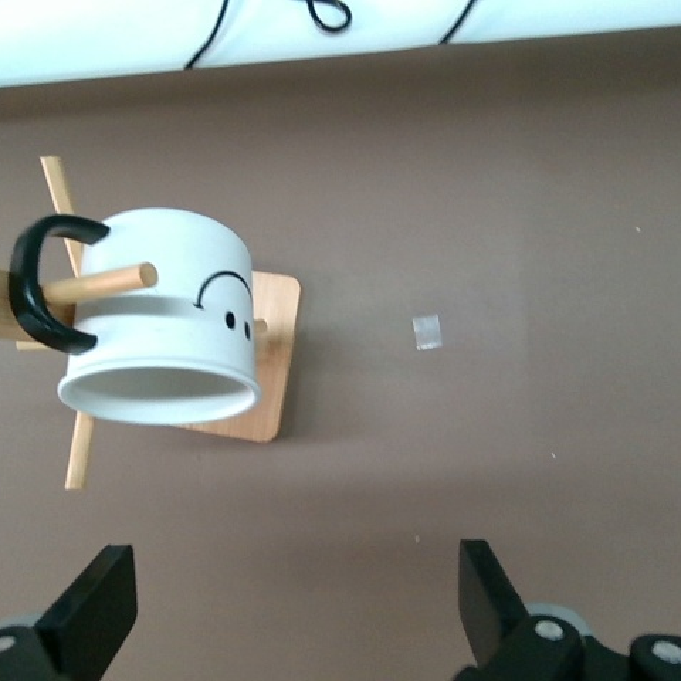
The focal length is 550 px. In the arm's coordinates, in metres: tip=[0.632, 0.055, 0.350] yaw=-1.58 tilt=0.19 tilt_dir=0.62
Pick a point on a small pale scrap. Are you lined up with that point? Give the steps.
Small pale scrap: at (426, 327)
Where the gripper would land: (368, 436)
Error right in the picture ≈ 0.057 m
Error up in the picture ≈ 0.103 m
Picture right, in the arm's axes = (cos(yaw), sin(yaw)) = (cos(-1.58), sin(-1.58)) = (-0.009, -1.000)
Picture up, in the arm's axes = (-sin(yaw), cos(yaw)) = (1.000, -0.009)
Move = error right · picture right + error up · picture up = 0.057 · (-0.009, -1.000) + 0.103 · (1.000, -0.009) = (0.102, -0.058) m
New position = tip + move = (0.632, 0.055) + (0.102, -0.058) = (0.734, -0.003) m
Distance to move = √(0.102² + (-0.058)²) = 0.117 m
Lined up (within 0.02 m)? 0.117 ≥ 0.02, so no
